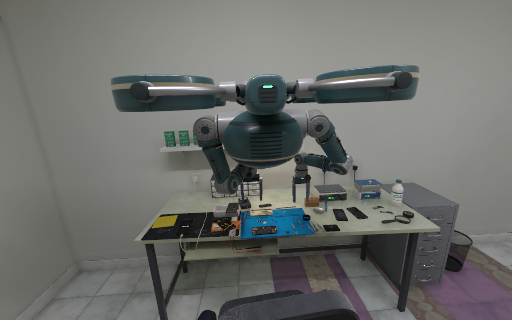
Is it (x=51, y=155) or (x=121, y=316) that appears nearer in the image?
(x=121, y=316)

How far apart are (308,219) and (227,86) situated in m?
1.087

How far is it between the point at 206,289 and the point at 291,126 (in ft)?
5.655

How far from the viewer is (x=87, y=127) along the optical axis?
5.687 feet

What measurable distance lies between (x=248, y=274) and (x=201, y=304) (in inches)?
17.99

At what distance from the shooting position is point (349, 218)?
4.556 feet

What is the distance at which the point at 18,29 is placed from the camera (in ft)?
5.036

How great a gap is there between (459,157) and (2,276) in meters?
3.710

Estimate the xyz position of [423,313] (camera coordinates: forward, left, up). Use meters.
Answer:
(1.526, -1.197, -1.097)

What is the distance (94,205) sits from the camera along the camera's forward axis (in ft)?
6.264

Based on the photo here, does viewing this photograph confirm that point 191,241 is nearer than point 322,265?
Yes

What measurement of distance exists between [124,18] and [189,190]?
1.398 meters

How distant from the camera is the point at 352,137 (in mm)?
1865

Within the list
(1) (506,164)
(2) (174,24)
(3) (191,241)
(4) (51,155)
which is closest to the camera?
(3) (191,241)

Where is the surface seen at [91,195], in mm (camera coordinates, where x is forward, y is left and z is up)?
(1884, 1451, -313)

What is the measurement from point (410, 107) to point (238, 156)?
183.8 cm

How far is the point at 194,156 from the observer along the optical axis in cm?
183.9

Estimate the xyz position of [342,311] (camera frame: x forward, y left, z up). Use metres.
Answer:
(0.596, -0.242, -0.423)

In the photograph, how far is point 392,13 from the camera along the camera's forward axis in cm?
162.9

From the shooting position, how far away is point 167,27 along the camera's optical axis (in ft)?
5.178

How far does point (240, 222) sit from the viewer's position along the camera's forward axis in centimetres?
139.4

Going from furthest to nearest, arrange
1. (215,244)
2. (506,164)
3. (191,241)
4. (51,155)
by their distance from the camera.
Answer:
(506,164) → (51,155) → (215,244) → (191,241)

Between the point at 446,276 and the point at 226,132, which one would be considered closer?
the point at 226,132
